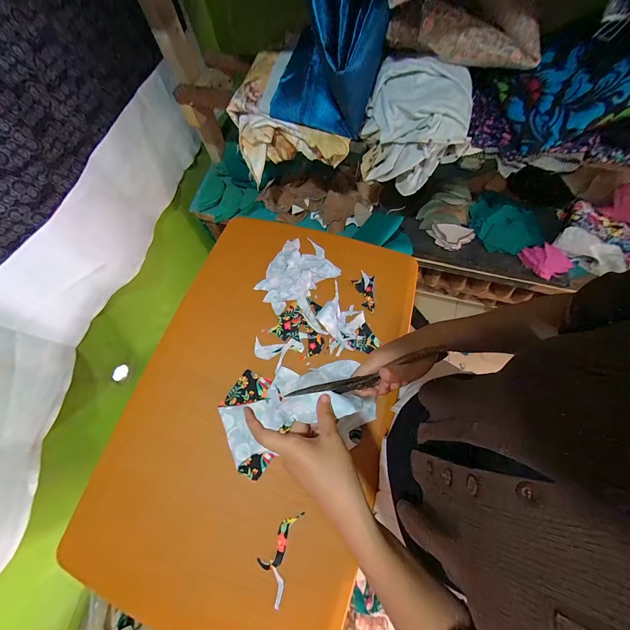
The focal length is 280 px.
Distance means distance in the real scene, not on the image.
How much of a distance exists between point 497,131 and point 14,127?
0.797m

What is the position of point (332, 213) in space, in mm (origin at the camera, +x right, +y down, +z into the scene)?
(50, -283, 779)

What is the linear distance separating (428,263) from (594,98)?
0.394 meters

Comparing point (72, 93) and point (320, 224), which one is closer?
point (72, 93)

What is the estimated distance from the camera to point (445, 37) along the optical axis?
0.446m

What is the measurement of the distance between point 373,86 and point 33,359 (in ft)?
2.784

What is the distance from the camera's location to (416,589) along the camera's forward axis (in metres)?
0.234

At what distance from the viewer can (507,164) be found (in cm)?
51.3

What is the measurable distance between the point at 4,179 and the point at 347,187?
2.279 feet

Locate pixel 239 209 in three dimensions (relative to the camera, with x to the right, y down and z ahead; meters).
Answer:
(-0.218, -0.305, 0.810)

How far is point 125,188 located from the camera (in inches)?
26.50

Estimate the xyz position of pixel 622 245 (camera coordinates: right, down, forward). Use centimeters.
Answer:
(68.8, -15.5, 62.8)

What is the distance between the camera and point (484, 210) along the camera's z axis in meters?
0.729

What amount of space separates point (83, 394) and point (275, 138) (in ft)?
2.536

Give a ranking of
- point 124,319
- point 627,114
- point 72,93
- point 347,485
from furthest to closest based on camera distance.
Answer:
1. point 124,319
2. point 72,93
3. point 627,114
4. point 347,485

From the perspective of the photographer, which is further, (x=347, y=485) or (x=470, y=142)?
(x=470, y=142)

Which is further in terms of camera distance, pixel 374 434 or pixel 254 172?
pixel 254 172

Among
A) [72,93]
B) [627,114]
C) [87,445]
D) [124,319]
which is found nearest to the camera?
[627,114]

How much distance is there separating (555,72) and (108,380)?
1.181 metres

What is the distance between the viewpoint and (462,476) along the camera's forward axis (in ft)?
0.721

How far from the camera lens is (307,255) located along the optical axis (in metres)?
0.639

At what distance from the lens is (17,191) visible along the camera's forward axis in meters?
0.467

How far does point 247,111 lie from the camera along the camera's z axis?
0.543 m
